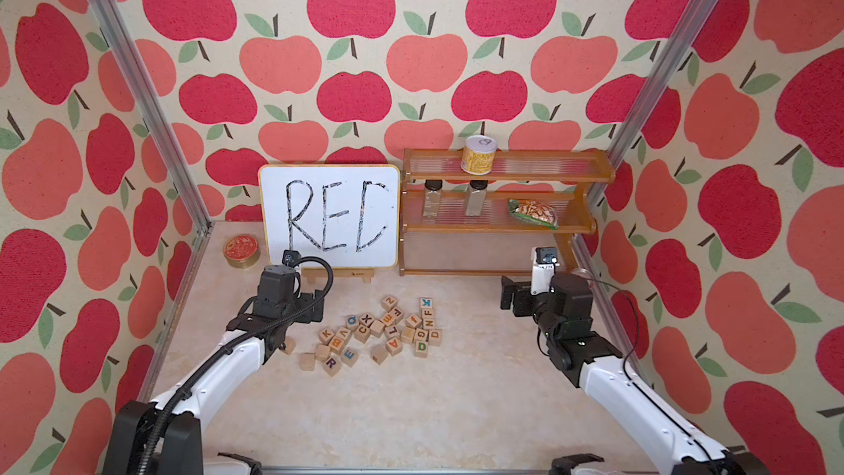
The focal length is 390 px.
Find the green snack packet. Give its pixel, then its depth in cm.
(543, 214), 96.2 cm
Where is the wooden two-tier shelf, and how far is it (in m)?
(528, 216), 0.972 m
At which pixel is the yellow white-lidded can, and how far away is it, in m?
(475, 162), 0.903 m
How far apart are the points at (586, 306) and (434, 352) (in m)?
0.403
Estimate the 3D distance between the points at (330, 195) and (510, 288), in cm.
47.5
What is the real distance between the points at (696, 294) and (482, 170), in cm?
50.5
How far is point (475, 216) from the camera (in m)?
1.032
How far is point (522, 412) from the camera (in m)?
0.871
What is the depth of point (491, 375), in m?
0.920
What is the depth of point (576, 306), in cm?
62.2
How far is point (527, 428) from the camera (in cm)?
84.4
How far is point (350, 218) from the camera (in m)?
0.996
